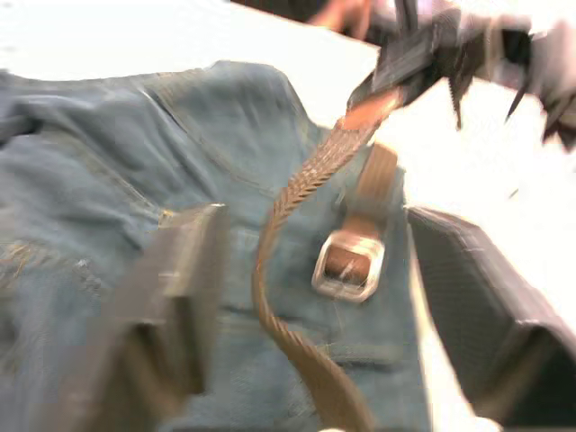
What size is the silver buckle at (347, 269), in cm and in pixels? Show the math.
Actual size ≈ 4.8 cm
Edge pixels: (340, 298), (357, 235)
Apparent size = √((357 - 340)² + (298 - 235)²) = 65 px
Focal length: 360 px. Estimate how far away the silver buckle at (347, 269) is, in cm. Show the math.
Distance from the camera = focal length · actual size / apparent size = 360 · 4.8 / 65 = 26.6 cm
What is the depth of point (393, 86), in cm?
21.5
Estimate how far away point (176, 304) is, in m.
0.061
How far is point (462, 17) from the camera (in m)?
0.207
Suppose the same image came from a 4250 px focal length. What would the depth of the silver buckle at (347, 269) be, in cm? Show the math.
Distance from the camera = focal length · actual size / apparent size = 4250 · 4.8 / 65 = 313.8 cm
